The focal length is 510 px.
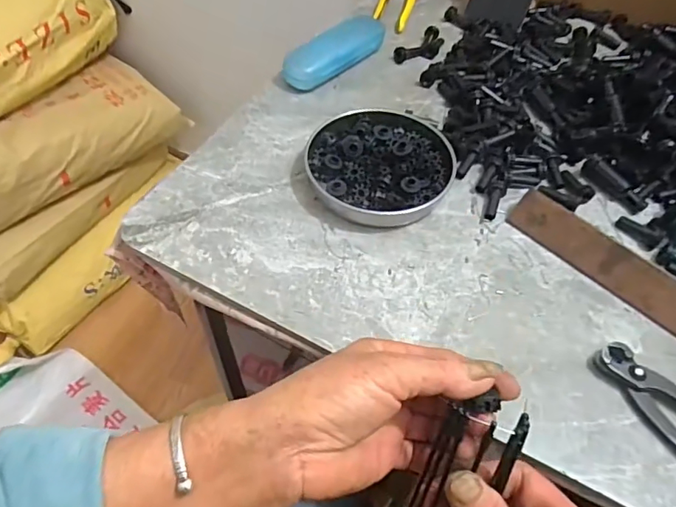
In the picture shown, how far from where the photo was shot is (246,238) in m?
0.46

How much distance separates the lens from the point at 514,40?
665 millimetres

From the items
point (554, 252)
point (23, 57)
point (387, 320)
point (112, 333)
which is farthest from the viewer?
point (112, 333)

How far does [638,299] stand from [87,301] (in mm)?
1168

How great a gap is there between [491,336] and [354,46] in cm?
38.9

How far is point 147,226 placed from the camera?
0.46 metres

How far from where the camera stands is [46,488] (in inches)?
8.69

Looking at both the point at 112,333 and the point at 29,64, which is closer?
the point at 29,64

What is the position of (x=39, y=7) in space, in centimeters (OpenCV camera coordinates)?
(-59.3, -48.9, 97.0)

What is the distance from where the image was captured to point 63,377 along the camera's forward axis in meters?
1.17

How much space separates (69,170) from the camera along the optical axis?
1068mm

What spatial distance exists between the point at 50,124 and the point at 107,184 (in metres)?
0.19

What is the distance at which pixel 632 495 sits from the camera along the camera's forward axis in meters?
0.34

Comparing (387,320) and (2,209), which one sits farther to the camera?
(2,209)

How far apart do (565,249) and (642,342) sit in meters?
0.09

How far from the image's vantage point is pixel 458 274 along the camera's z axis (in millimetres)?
442

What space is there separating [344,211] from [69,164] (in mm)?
844

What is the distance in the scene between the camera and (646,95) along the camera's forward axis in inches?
21.08

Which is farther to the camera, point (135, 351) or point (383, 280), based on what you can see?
point (135, 351)

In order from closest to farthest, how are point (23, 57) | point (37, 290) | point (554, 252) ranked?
1. point (554, 252)
2. point (23, 57)
3. point (37, 290)

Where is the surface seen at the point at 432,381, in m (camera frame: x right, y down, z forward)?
(0.047, 0.063, 0.256)

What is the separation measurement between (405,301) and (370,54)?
1.188 feet

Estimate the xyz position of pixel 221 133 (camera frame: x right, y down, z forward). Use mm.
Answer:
(-127, -130, 544)
